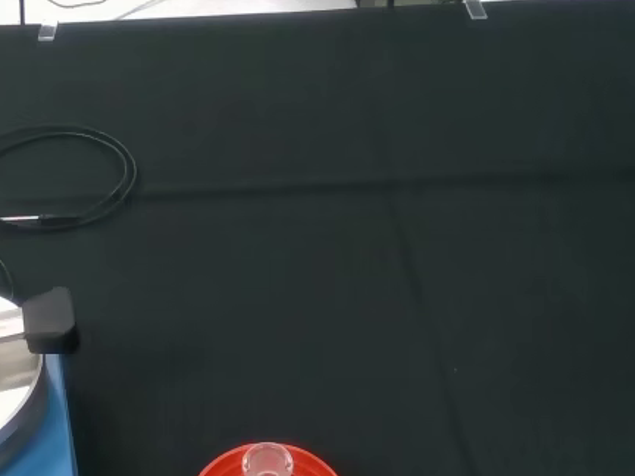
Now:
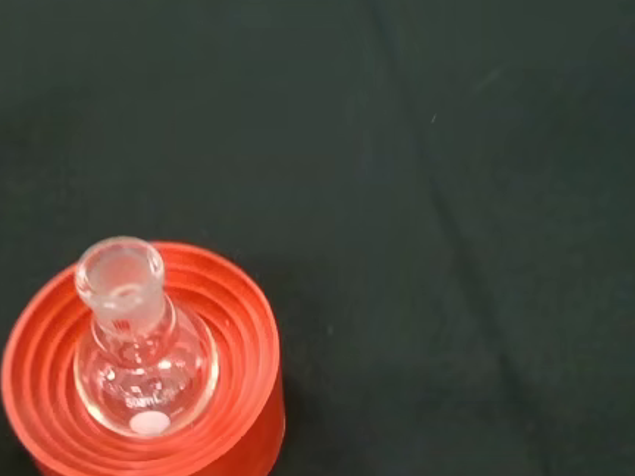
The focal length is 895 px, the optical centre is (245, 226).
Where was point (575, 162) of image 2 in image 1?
[549, 410]
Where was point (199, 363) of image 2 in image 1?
out of view
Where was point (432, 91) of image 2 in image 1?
[454, 349]
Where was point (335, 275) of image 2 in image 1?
[384, 474]
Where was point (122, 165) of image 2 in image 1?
[241, 383]
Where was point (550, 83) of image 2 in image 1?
[535, 351]
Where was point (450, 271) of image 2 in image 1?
out of view
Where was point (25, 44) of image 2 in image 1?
[175, 289]
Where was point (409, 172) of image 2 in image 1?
[436, 406]
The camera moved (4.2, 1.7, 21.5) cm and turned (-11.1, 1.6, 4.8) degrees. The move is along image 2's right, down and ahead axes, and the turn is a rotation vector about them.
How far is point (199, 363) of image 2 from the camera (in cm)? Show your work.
In image 1: out of view, so can't triangulate
Depth: about 30.1 cm
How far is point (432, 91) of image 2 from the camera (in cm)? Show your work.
In image 1: (454, 349)
Lens distortion: small
With the camera's turn undone = (454, 349) rotated by (11.1, -1.6, -4.8) degrees = (429, 158)
Shift in y = 158 - 91 = 67 px
Pixels from centre = 158 - 226 = -68 px
Depth = (focal length * move down - pixels from centre * move ahead) / shift = (895 * 1.7 - (-68) * 21.5) / 67 = (1521.5 - (-1462)) / 67 = 2983.5 / 67 = 44.5 cm
